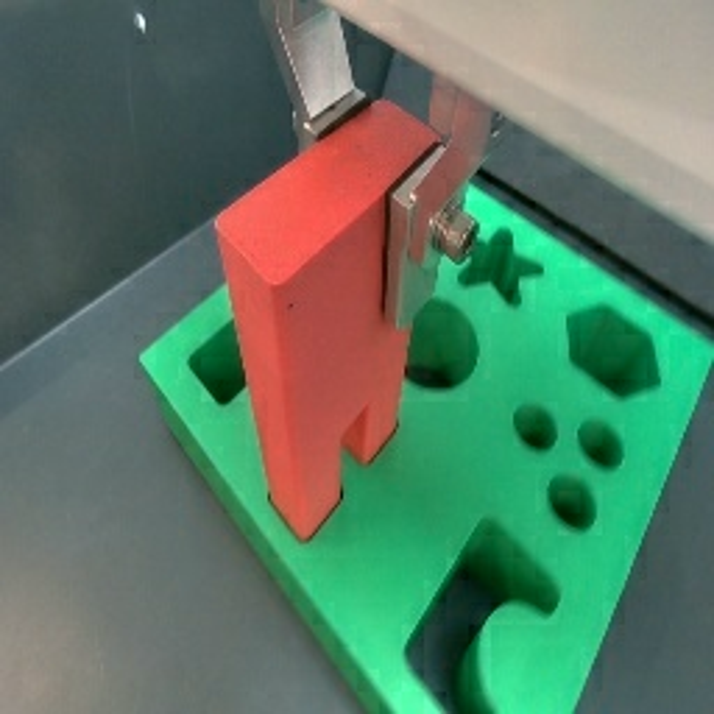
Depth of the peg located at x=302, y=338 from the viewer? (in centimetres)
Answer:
roughly 11.6 cm
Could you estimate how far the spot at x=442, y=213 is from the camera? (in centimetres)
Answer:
roughly 11.3 cm
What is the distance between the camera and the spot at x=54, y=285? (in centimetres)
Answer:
roughly 30.7 cm
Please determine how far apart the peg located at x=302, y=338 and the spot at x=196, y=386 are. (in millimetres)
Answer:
roughly 132 mm
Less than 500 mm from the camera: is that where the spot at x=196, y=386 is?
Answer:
yes
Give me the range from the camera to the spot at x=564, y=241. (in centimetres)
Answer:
roughly 36.9 cm
